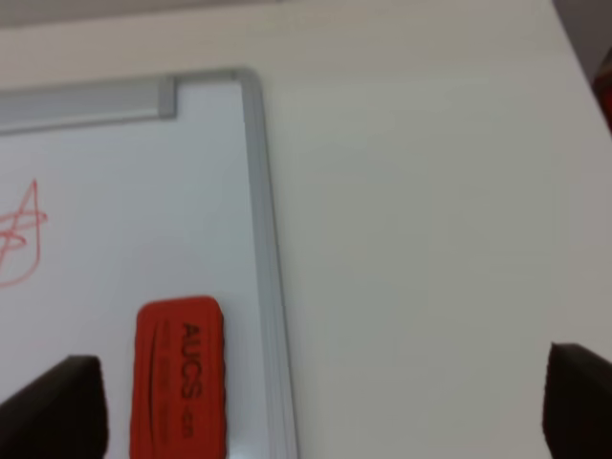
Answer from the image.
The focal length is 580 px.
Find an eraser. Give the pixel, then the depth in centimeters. (181, 375), 36.1 cm
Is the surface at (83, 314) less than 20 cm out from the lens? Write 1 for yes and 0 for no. 0
